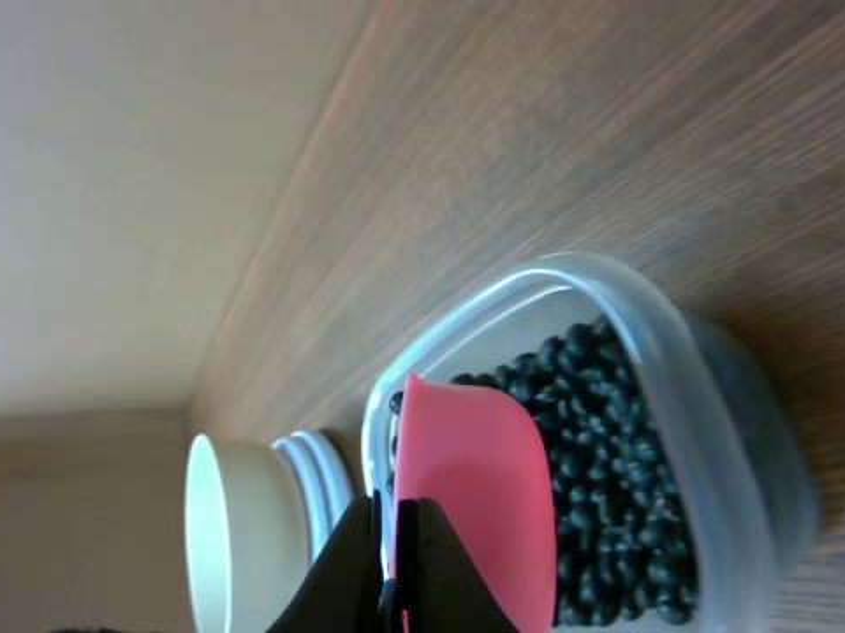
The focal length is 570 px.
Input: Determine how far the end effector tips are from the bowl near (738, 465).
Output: about 74 millimetres
